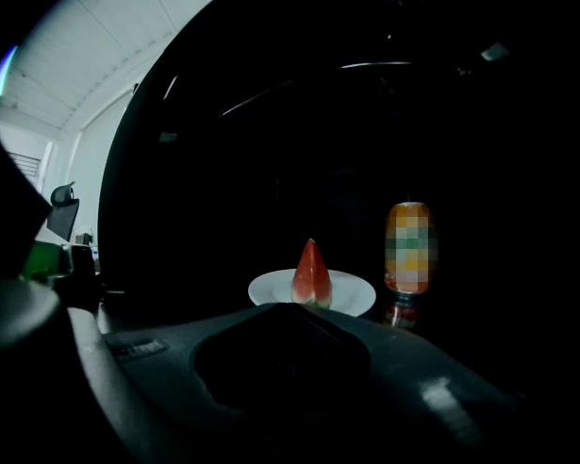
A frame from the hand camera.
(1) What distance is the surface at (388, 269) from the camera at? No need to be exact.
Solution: 16 cm.
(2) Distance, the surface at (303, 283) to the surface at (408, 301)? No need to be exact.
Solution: 14 cm.
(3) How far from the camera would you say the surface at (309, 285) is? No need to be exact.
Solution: 13 cm.
